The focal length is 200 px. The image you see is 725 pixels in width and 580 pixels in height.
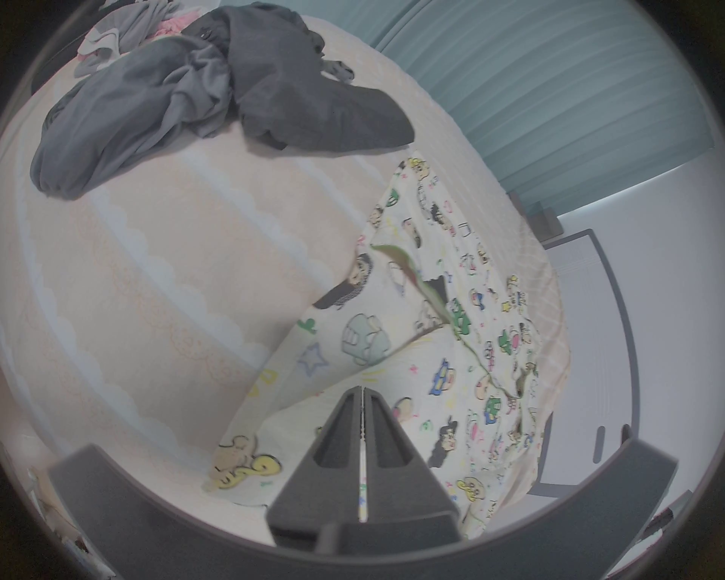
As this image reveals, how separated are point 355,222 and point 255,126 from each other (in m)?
0.123

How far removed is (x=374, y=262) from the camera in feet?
0.569

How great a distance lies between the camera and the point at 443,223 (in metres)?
0.281

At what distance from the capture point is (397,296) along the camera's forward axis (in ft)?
0.608

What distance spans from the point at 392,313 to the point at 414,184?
0.185 metres

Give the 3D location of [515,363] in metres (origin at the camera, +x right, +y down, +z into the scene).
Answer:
(0.319, 0.151, 0.324)

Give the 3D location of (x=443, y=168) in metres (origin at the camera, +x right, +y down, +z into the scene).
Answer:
(0.190, -0.280, 0.386)

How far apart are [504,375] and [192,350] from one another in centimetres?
42.5

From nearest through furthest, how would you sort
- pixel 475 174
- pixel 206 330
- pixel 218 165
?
pixel 206 330
pixel 218 165
pixel 475 174

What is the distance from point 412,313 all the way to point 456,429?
0.534 feet

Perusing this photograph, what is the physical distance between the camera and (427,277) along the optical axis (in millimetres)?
214

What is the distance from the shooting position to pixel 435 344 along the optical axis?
182mm

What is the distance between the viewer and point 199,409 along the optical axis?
8.2 centimetres

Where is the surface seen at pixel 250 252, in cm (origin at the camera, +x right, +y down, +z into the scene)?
(-7.8, -2.7, 12.5)

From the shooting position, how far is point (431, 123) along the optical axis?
483mm

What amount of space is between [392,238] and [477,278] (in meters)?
0.210

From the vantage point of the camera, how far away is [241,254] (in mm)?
121

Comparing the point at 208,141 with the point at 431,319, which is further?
the point at 431,319

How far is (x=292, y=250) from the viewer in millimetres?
143

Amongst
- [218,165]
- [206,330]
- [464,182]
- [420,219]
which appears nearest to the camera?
[206,330]

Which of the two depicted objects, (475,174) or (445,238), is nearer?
(445,238)

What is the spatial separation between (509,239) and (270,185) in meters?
0.765

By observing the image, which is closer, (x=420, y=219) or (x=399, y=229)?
(x=399, y=229)
